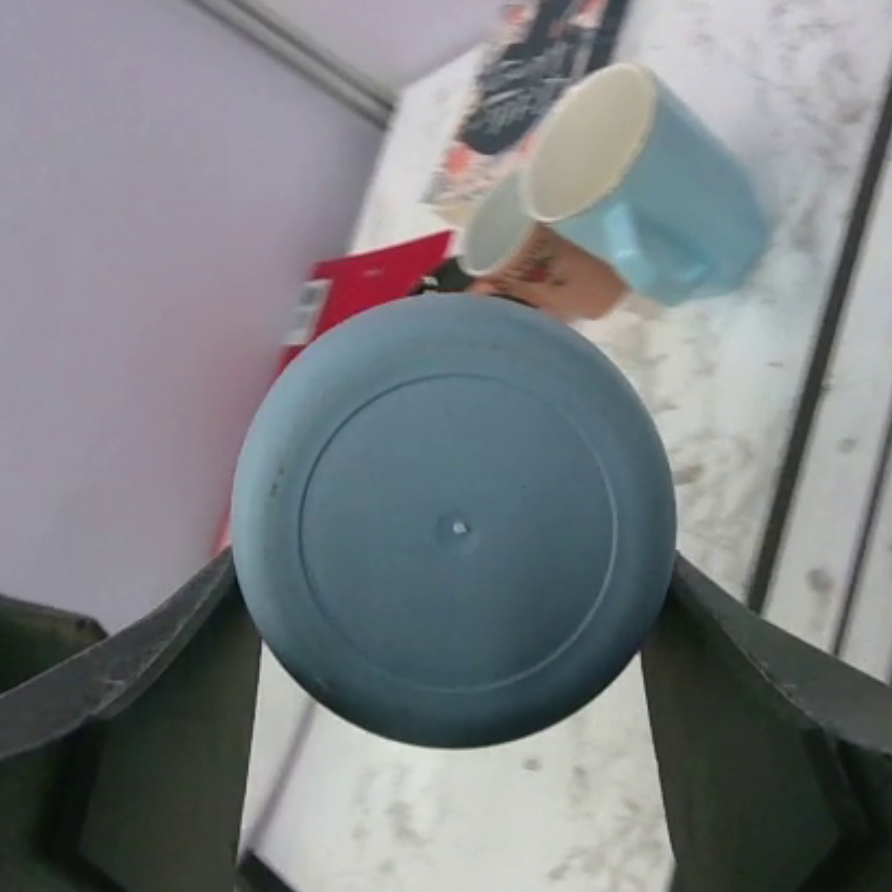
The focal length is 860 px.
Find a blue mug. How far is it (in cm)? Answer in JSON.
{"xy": [627, 173], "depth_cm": 36.6}
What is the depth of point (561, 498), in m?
0.105
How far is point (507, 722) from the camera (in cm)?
10.7
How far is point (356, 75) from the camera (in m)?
0.879
